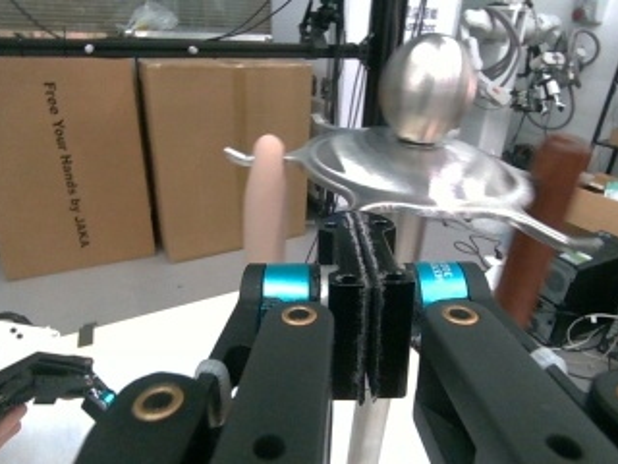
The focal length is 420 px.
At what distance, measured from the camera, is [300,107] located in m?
2.002

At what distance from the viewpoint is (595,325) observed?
5.011 feet

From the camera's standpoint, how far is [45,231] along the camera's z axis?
1.759 metres

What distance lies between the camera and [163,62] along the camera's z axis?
1672 mm

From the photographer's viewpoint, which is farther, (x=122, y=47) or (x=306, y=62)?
(x=306, y=62)

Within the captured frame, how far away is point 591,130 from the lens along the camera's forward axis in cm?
288.5

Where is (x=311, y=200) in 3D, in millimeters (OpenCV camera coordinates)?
(17, -185, 2447)

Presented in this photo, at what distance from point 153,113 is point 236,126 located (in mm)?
359

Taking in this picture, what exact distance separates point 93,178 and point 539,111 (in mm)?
2696

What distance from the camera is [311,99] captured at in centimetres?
216.2

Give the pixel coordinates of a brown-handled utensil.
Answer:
(553, 184)

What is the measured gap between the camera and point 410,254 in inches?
6.59

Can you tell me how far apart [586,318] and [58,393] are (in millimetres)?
1677

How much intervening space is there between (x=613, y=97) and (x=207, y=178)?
2.704 metres

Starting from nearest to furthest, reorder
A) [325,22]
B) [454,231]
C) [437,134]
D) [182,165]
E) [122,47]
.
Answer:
[437,134]
[122,47]
[325,22]
[182,165]
[454,231]

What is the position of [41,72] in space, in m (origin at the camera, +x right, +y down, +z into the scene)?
(-0.981, -0.585, 1.528)

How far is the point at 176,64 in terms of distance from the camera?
1671 mm

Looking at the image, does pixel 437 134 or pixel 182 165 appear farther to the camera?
pixel 182 165
